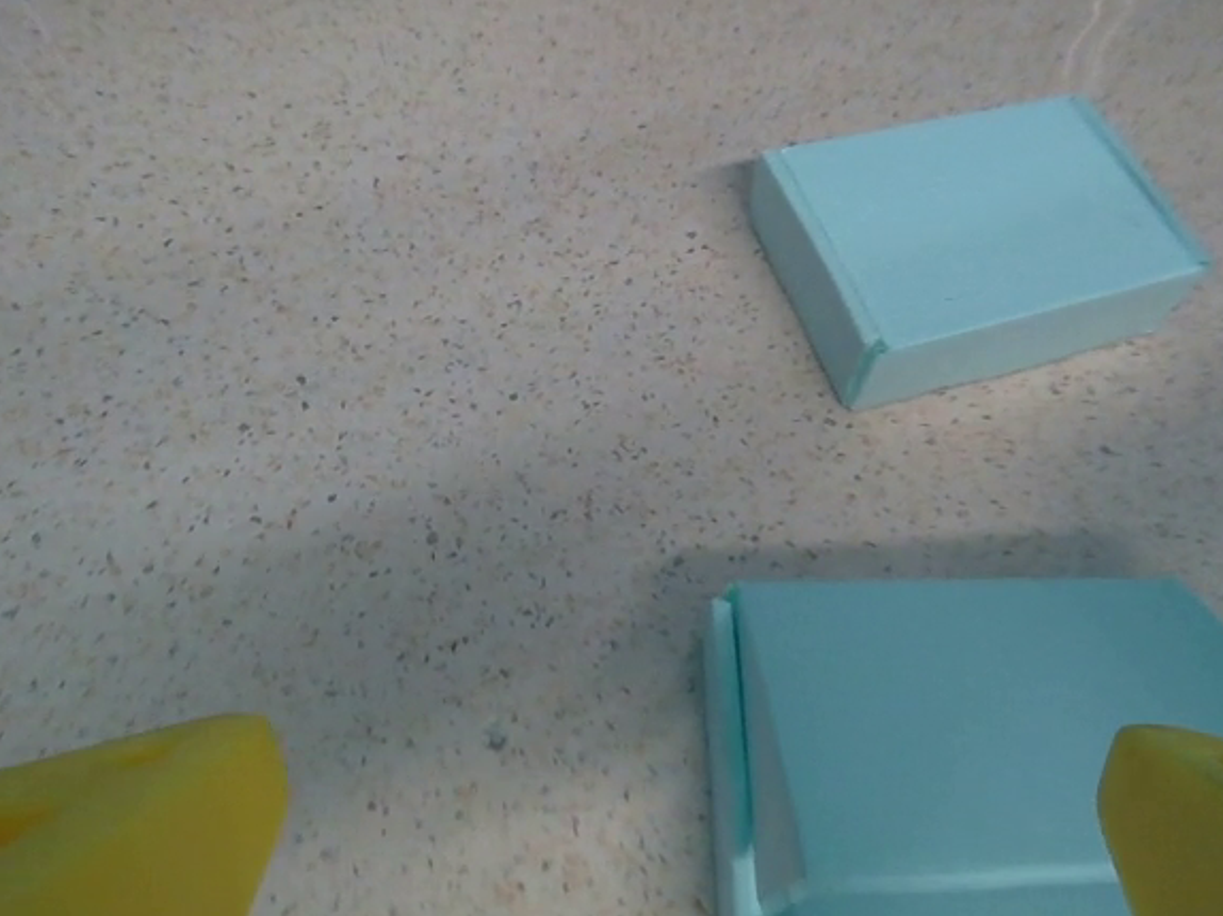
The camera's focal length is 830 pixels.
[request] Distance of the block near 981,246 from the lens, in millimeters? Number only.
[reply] 317
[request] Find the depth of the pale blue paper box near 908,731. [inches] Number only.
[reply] 7.6
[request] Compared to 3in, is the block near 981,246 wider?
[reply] yes
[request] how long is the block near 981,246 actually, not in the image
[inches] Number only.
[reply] 6.3
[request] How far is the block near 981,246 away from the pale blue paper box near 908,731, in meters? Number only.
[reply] 0.200
